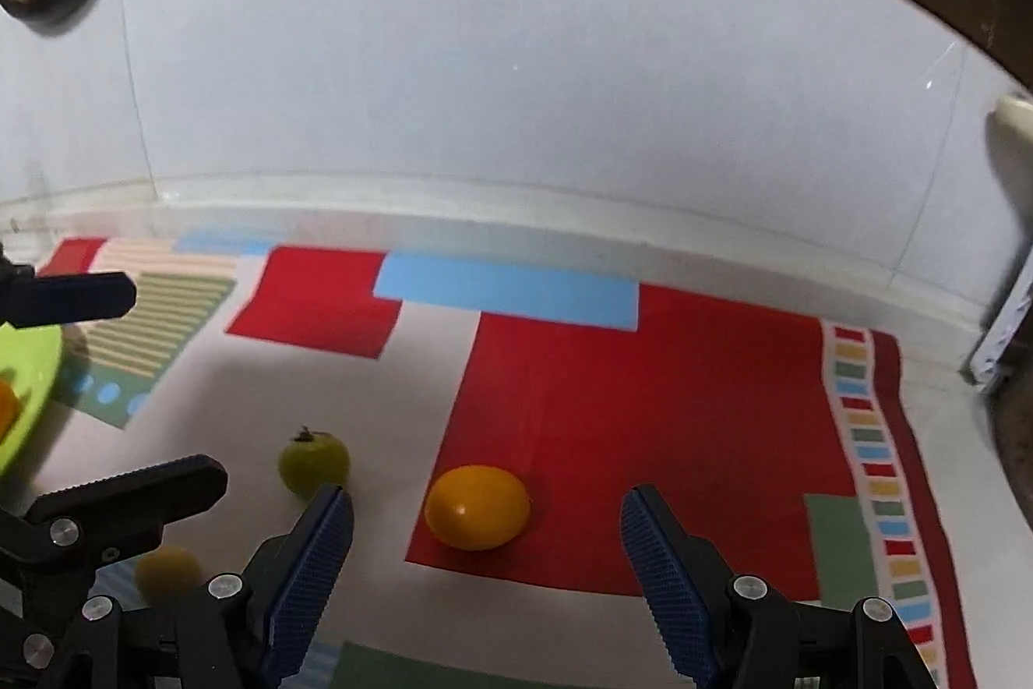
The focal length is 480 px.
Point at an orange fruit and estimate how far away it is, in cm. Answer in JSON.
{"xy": [477, 507], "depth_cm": 16.0}
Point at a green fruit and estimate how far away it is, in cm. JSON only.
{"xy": [315, 463], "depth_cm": 17.4}
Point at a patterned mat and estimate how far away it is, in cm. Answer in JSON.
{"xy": [636, 369], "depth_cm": 24.0}
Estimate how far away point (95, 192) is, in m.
0.328
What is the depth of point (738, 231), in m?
0.266
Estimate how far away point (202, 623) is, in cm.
6.1
